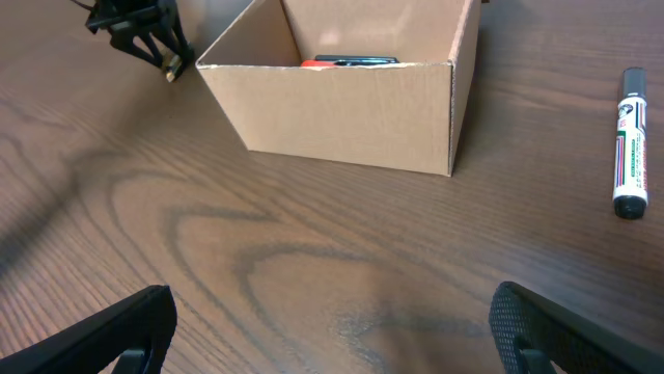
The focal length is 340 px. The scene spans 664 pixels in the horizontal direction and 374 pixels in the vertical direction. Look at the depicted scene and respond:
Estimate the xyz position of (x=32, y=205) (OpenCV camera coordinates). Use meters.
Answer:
(-0.329, 0.022, 0.370)

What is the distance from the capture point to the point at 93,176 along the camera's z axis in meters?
0.373

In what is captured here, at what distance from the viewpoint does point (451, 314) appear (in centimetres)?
19.7

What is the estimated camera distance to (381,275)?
0.730ft

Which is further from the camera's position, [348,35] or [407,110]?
[348,35]

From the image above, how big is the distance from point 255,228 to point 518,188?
0.199 metres

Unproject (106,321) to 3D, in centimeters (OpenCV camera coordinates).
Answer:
(-4.7, 2.9, 7.0)

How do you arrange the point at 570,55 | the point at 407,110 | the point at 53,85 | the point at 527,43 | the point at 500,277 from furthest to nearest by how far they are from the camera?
the point at 53,85, the point at 527,43, the point at 570,55, the point at 407,110, the point at 500,277

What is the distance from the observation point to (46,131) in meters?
0.470

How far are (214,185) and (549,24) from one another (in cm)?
37.2

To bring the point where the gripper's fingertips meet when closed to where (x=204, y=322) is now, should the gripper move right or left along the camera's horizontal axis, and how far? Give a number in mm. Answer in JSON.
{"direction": "left", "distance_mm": 86}

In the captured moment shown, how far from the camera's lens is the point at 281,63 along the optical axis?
1.218 ft

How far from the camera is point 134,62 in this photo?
53.8cm

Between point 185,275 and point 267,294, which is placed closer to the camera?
point 267,294

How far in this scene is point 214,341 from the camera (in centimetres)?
22.3

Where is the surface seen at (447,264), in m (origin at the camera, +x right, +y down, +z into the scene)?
(0.076, 0.051, 0.216)

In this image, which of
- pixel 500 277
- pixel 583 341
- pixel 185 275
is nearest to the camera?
pixel 583 341

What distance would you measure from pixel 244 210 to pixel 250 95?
0.096m

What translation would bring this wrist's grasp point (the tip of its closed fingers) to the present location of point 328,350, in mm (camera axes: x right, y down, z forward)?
(0, 64, 107)

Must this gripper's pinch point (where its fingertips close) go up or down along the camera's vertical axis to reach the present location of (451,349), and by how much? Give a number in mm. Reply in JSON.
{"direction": "down", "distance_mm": 56}

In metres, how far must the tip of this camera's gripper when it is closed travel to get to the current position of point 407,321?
0.125

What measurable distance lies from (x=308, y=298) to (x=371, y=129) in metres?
0.128

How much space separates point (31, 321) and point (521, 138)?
420mm

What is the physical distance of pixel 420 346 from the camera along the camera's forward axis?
7.52 inches

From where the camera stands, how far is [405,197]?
255 millimetres

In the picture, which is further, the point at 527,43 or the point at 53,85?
the point at 53,85

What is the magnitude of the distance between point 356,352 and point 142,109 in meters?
0.406
